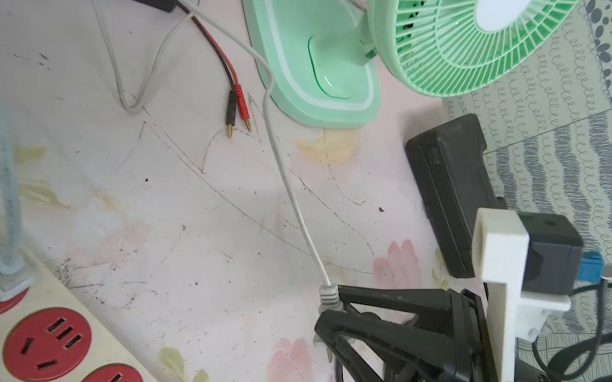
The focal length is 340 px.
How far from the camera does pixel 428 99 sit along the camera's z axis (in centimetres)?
63.5

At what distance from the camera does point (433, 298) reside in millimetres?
213

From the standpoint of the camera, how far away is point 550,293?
149 millimetres

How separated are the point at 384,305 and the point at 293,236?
0.170 meters

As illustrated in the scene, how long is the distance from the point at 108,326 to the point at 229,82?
0.228 metres

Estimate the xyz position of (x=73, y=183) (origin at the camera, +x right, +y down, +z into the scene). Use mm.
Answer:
(-158, -4, 271)

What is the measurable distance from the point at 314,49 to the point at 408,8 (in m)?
0.182

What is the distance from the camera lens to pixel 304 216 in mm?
388

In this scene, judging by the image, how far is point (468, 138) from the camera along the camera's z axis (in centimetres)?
55.8

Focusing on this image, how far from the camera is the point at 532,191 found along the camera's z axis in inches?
23.88

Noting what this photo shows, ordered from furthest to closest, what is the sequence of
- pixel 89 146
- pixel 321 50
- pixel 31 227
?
pixel 321 50 → pixel 89 146 → pixel 31 227

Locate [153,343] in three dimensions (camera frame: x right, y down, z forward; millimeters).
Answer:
(-110, 107, 273)

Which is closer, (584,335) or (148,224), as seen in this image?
(148,224)

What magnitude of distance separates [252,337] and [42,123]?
0.707 feet

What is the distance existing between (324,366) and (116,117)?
28.4 cm

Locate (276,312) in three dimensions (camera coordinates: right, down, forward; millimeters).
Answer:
(-27, 111, 337)

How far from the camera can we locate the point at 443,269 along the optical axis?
534mm

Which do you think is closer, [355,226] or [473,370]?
[473,370]

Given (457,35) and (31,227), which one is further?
(457,35)

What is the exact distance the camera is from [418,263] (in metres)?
0.496

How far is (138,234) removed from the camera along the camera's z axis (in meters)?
0.287

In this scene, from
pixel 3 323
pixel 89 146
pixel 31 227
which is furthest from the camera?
pixel 89 146

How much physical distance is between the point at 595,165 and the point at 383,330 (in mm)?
581
